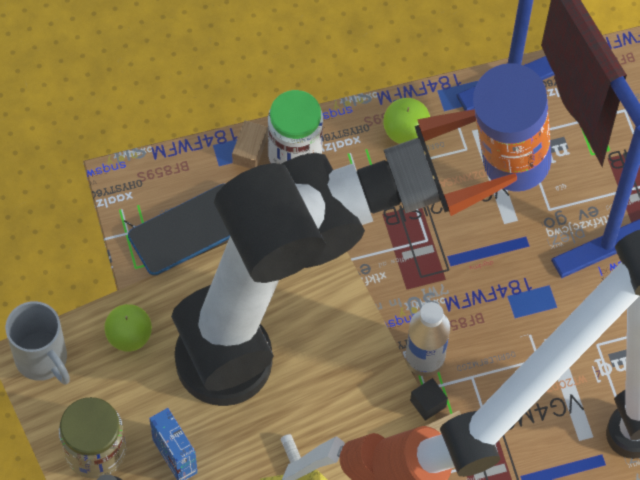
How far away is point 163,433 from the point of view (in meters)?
2.99

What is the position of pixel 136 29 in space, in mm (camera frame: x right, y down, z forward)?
(-340, -390, 4286)

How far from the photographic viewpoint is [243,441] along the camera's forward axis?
3.08 m

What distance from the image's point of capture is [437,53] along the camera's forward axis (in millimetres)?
4274

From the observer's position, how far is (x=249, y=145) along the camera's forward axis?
3.23m

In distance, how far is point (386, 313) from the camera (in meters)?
3.17

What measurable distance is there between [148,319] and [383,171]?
1.403 feet

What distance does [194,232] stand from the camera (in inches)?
126.01

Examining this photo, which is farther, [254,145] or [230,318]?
[254,145]

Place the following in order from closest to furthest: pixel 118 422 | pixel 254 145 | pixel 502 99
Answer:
pixel 502 99
pixel 118 422
pixel 254 145

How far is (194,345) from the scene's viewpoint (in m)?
3.01

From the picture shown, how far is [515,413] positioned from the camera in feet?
8.46

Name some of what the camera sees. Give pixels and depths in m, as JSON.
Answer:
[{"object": "box", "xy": [173, 445], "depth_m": 2.988}, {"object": "cube", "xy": [428, 399], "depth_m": 3.074}]

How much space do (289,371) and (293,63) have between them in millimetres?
1242

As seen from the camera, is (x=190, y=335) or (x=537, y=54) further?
(x=537, y=54)

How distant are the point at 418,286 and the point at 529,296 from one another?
15.3 centimetres

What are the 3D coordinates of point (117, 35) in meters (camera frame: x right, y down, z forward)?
(-0.375, -0.379, 4.281)

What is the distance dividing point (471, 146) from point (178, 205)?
1.390ft
